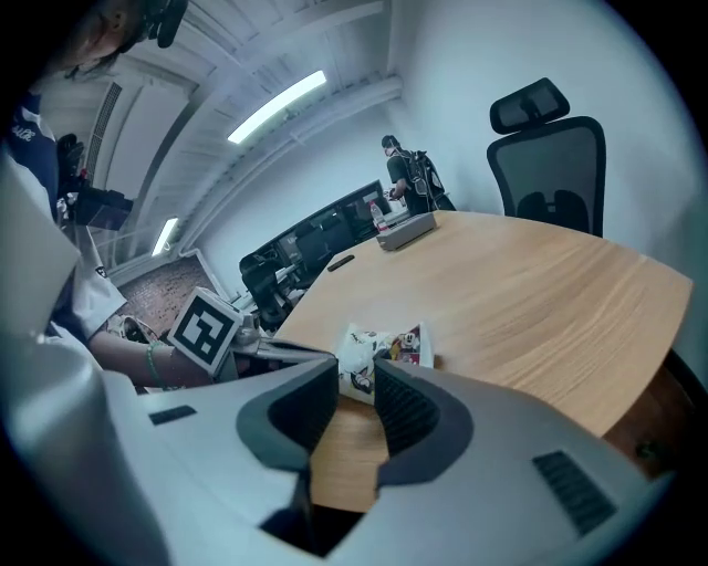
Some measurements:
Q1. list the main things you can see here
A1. wooden table, printed package, gripper jaws, marker cube, office chairs, monitors, bottle, grey box, two people, ceiling lights

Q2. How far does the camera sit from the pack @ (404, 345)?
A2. approx. 0.176 meters

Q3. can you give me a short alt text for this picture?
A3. fisheye view from a gripper reaching over a wooden table in a bright office, with people nearby.

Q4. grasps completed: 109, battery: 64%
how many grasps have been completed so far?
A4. 109 grasps have been completed.

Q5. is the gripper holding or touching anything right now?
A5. its jaws are open around a white package with colourful cartoon-style prints, though it's hard to tell if they're touching it.

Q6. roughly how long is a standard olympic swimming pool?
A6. 50 metres

